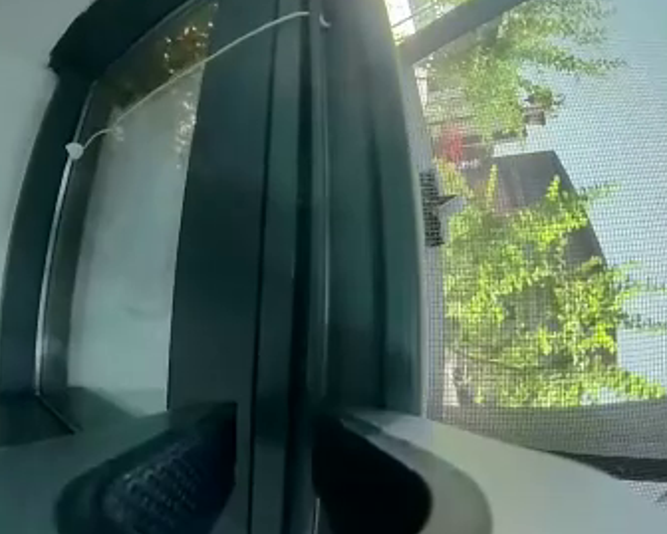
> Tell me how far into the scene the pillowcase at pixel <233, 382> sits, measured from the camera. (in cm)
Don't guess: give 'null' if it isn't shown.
null
